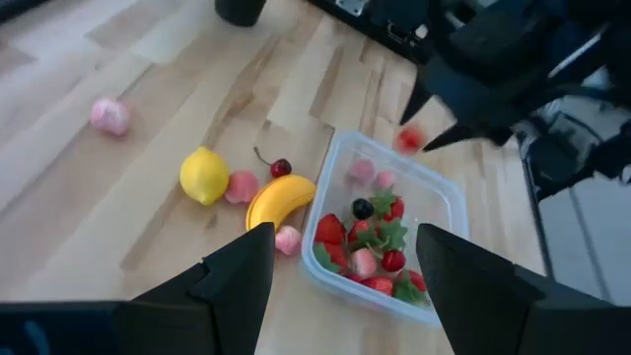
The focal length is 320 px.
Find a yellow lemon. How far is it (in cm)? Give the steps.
Location: (204, 173)
Endpoints: (186, 158), (222, 193)
Size in pixels = sqrt((222 - 186)^2 + (193 - 158)^2) = 50 px
Physical size: about 4.5 cm
Distance from the camera = focal length * physical size / size in pixels = 320 * 4.5 / 50 = 28.8 cm
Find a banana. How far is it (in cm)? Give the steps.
Location: (288, 192)
Endpoints: (246, 227), (306, 178)
Size in pixels = sqrt((306 - 246)^2 + (227 - 178)^2) = 77 px
Physical size: about 8.1 cm
Distance from the camera = focal length * physical size / size in pixels = 320 * 8.1 / 77 = 33.7 cm
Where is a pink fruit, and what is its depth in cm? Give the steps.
Location: (242, 190)
Endpoints: (228, 187), (258, 187)
Size in pixels = 258 - 228 = 30 px
Physical size: about 3.0 cm
Distance from the camera = focal length * physical size / size in pixels = 320 * 3.0 / 30 = 32.0 cm
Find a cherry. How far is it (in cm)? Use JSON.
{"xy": [279, 167], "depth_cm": 34.6}
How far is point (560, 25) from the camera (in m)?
0.181
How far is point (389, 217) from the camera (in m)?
0.362
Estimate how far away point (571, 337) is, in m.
0.049
